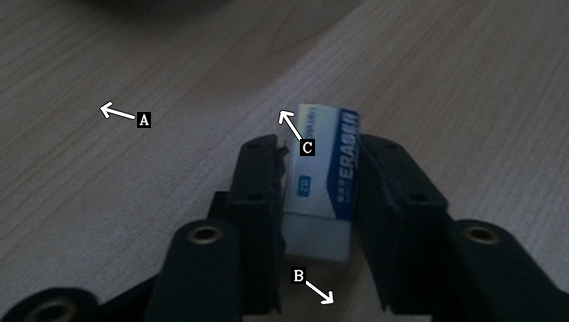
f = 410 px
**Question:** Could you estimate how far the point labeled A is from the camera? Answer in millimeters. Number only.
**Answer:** 126

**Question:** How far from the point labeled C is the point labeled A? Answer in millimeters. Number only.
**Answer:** 56

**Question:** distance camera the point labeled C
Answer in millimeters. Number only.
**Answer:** 128

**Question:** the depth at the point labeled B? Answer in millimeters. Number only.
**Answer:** 103

